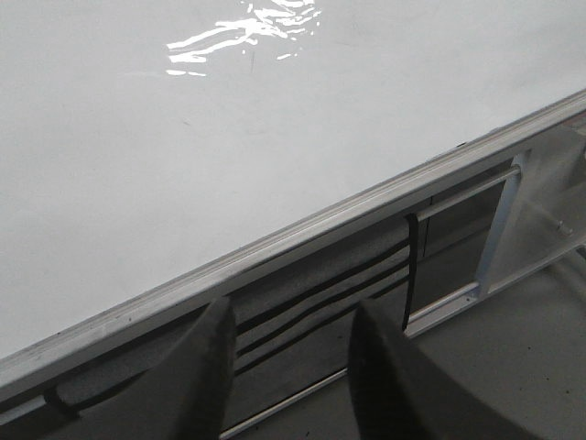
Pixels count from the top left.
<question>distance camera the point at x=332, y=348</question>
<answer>about 23.7 inches</answer>
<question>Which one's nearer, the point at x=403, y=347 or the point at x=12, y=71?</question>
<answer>the point at x=403, y=347</answer>
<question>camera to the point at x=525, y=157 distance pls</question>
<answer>about 19.6 inches</answer>
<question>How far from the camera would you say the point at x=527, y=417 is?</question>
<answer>about 38.6 inches</answer>
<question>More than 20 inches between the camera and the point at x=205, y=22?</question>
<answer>no</answer>
